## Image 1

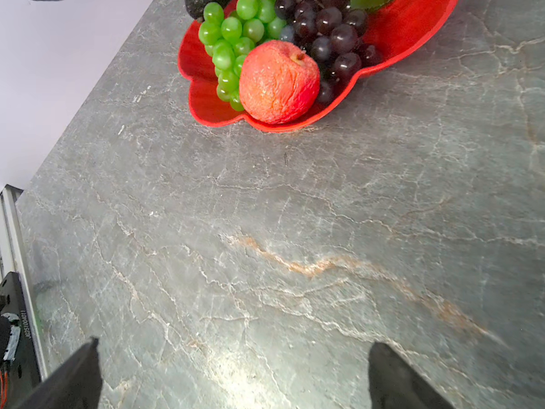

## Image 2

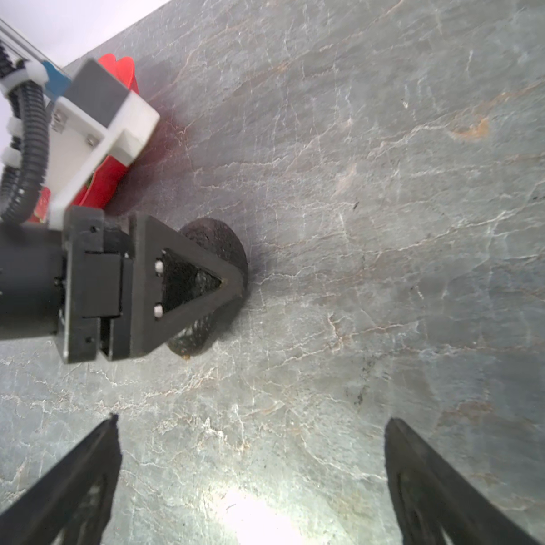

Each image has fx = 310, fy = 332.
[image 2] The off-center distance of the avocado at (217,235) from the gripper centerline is 2 cm left.
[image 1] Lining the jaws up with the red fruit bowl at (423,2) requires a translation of 14 cm right and 10 cm up.
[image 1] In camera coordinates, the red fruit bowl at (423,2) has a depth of 22 cm.
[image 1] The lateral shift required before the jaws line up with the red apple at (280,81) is 3 cm right.
